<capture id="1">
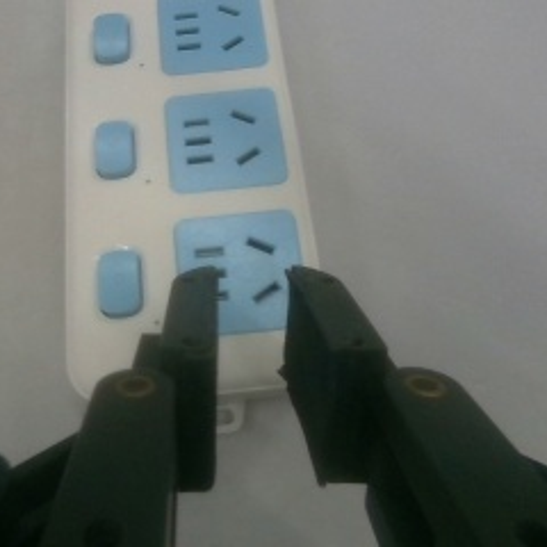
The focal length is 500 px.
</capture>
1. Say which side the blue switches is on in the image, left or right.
left
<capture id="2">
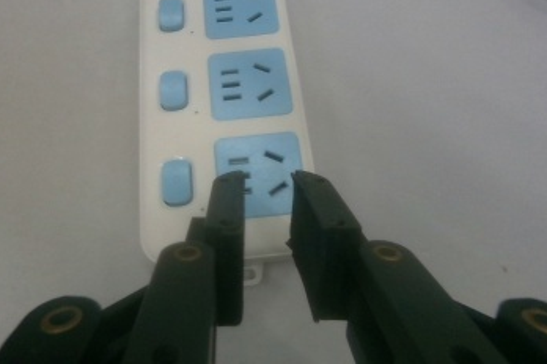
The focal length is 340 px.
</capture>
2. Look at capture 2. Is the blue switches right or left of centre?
left
